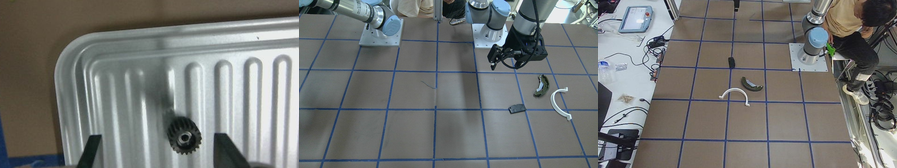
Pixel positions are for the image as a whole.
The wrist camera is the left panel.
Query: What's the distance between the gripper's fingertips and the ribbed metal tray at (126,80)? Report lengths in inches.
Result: 1.8 in
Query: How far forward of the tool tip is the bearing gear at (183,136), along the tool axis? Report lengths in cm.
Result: 1.6 cm
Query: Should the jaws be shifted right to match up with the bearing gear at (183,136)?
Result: yes
